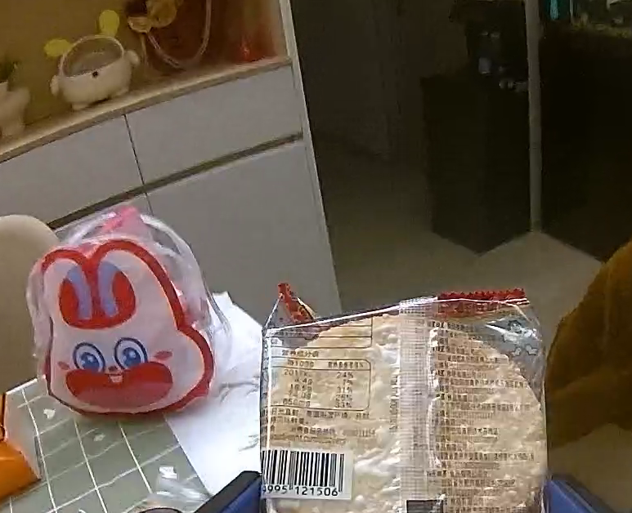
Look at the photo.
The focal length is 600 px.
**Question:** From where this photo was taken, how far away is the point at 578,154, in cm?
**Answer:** ~214.2 cm

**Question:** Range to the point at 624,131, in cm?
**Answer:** ~190.0 cm

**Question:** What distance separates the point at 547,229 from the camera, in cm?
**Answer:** ~246.5 cm

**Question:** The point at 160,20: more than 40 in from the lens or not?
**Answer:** Yes

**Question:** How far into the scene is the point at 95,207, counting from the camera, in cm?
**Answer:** ~138.1 cm

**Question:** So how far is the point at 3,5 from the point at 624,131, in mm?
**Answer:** ~1957 mm

